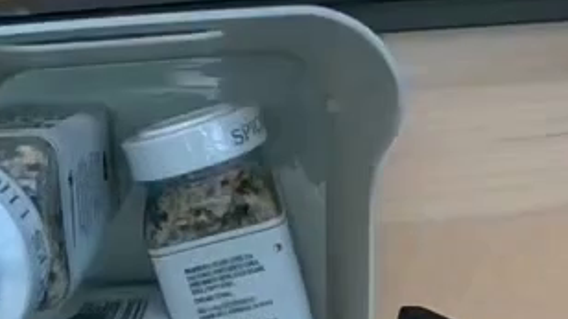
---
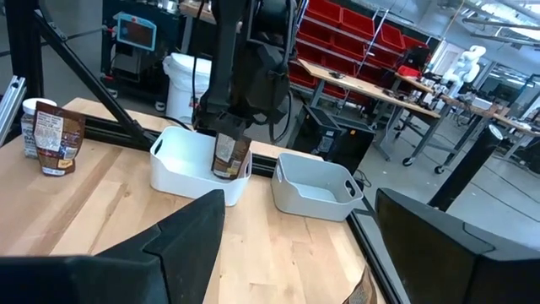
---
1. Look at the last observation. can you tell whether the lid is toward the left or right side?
left
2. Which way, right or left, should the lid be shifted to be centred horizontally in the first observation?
right
